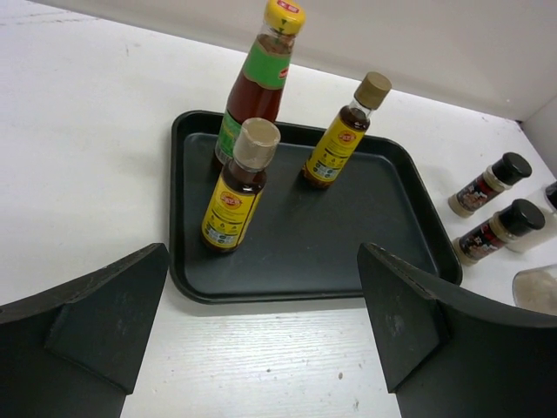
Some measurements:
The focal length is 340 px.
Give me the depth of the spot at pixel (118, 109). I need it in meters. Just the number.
0.405
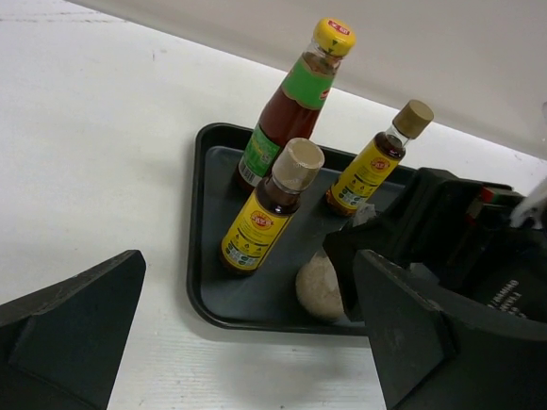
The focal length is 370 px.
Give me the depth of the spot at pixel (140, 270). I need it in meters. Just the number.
0.146
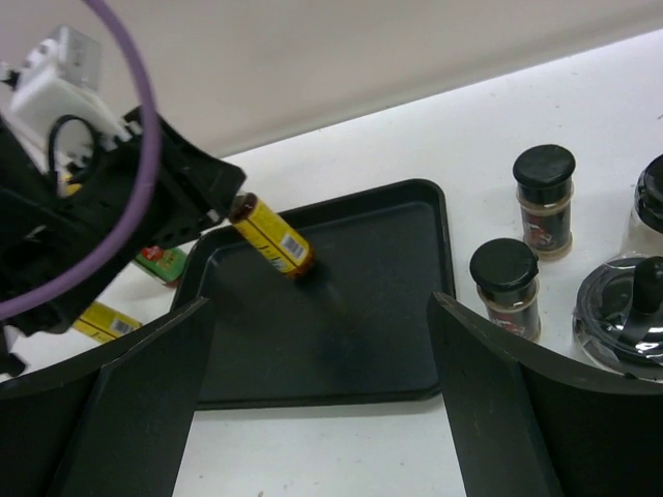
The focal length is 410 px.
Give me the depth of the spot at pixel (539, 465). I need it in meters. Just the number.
0.068
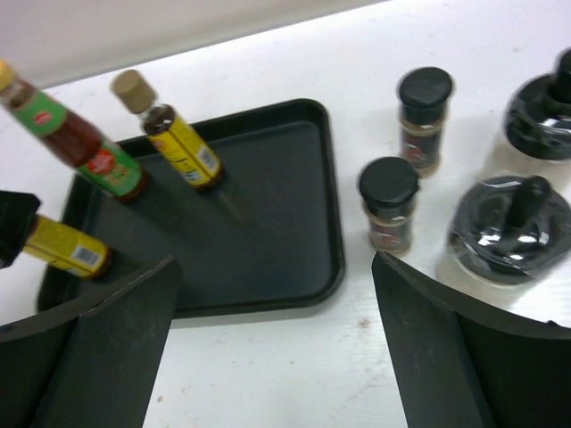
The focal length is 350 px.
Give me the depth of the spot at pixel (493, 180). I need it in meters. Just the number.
0.211
